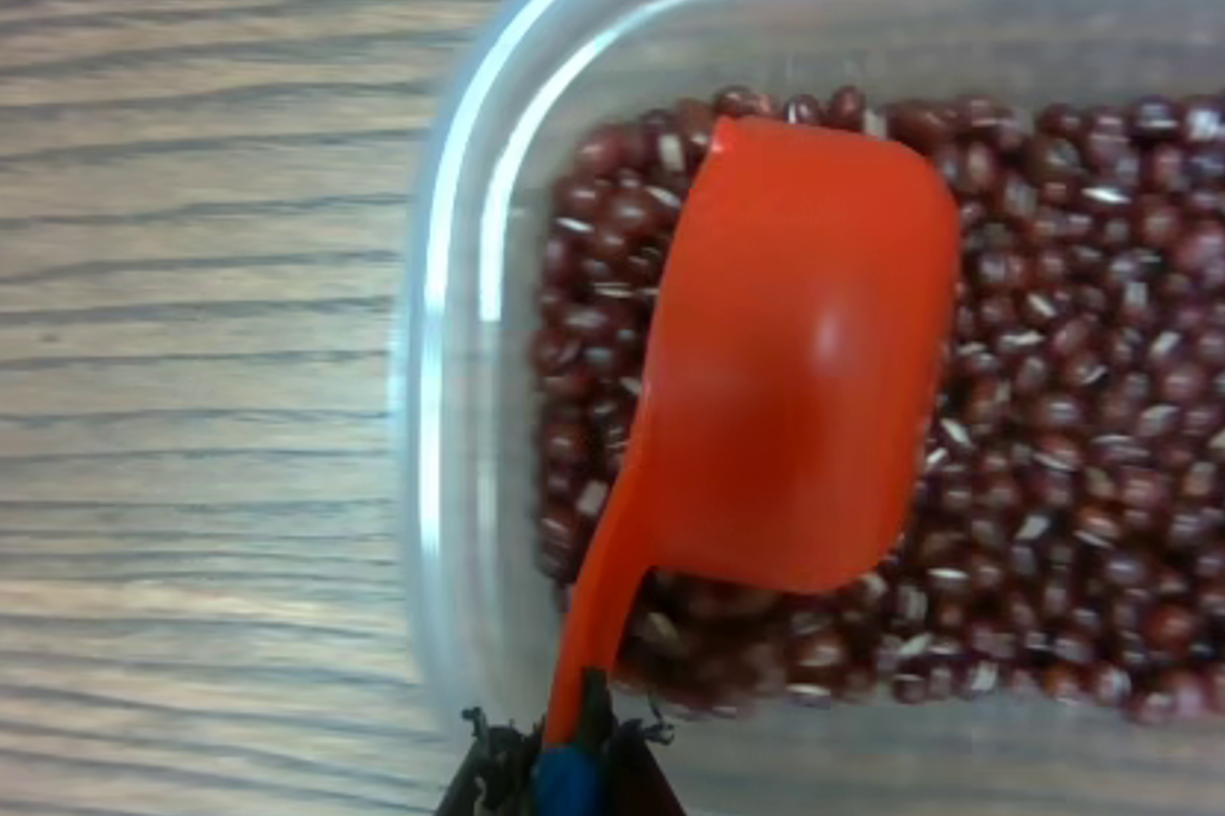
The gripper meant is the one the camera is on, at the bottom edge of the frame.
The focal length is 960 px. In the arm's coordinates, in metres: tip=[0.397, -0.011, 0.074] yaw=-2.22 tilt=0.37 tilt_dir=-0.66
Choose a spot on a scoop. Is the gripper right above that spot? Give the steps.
Scoop: at (808, 287)
Spot straight below the gripper: (586, 594)
Error right in the image ≈ 0.028 m
Error up in the image ≈ 0.051 m
Image right, in the arm's axes = (cos(yaw), sin(yaw)) = (cos(-2.22), sin(-2.22)) = (-0.605, -0.797)
Image up, in the arm's axes = (-sin(yaw), cos(yaw)) = (0.797, -0.605)
Move = error right × image right + error up × image up = 0.028 × (-0.605, -0.797) + 0.051 × (0.797, -0.605) = (0.024, -0.053) m
New position = tip + move = (0.397, -0.011) + (0.024, -0.053) = (0.421, -0.064) m
Distance to move = √(0.024² + (-0.053)²) = 0.058 m
Lined up (within 0.02 m)? 0.058 ≥ 0.02, so no
